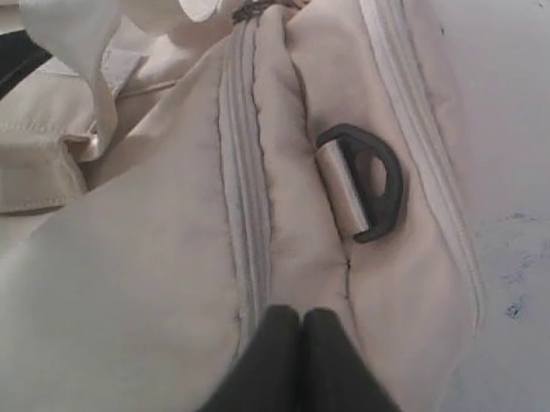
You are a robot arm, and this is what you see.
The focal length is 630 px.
**Estimate depth: the spot at pixel [25, 397]. No need to be exact.**
246 mm.

**I need to know: is the spot at pixel [115, 246] over 100 mm from the camera?**
Yes.

**The spot at pixel [184, 79] and the spot at pixel [332, 282]: which one is nearer to the camera?**
The spot at pixel [332, 282].

**How far is the spot at pixel [262, 213] from where the picture was taken? No need to be exact.**
255 mm.

